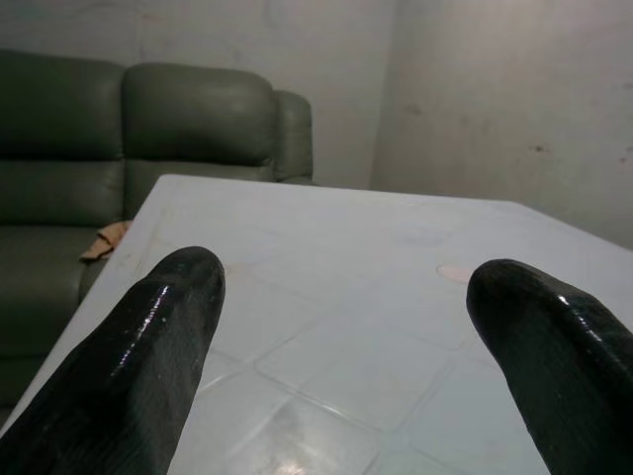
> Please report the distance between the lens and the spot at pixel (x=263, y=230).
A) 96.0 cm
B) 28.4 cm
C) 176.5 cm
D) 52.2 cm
D)
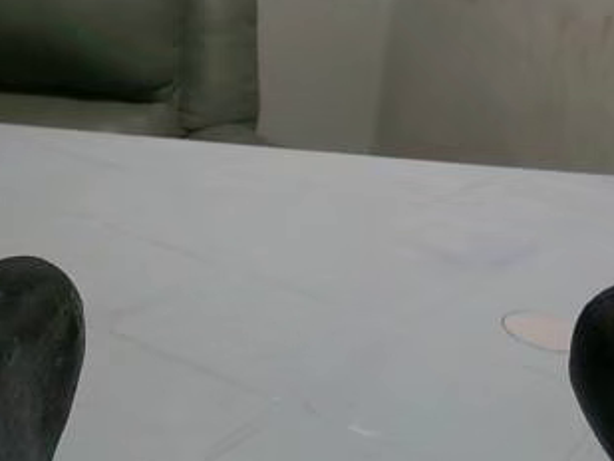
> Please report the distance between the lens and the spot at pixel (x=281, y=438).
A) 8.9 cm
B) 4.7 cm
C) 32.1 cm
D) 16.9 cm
C)
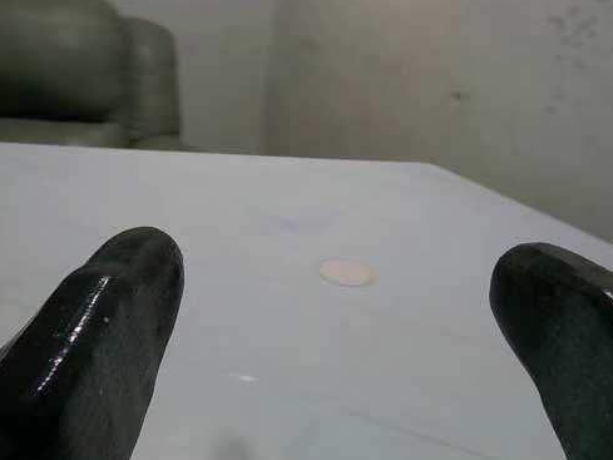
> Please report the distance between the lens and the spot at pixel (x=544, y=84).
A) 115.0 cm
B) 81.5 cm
B)
